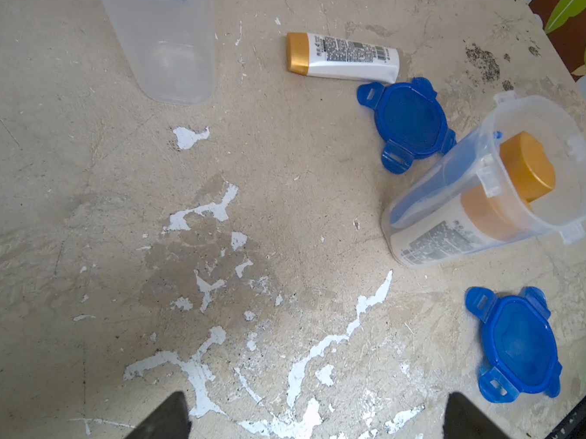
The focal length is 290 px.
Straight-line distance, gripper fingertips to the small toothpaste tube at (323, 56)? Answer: 29.7 cm
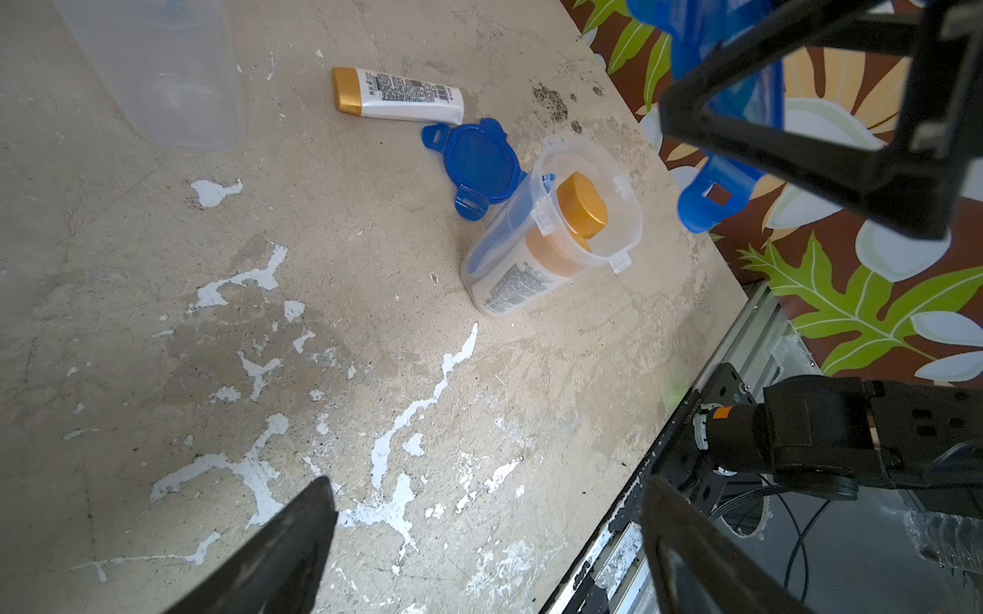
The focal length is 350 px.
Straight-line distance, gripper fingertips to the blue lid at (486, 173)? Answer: 31.7 cm
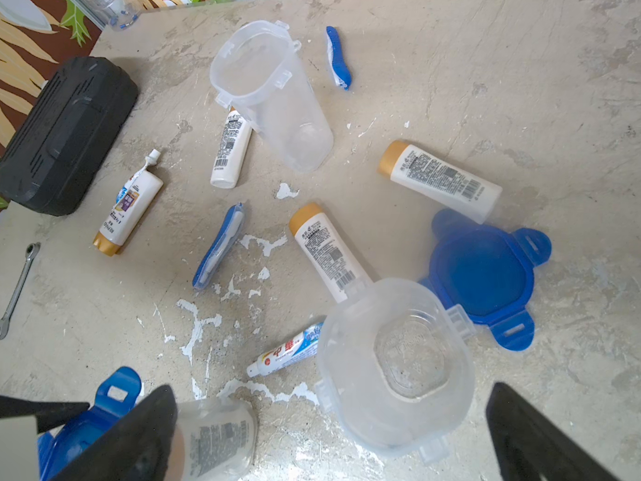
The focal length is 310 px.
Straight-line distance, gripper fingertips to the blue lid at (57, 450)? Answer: 21.7 cm
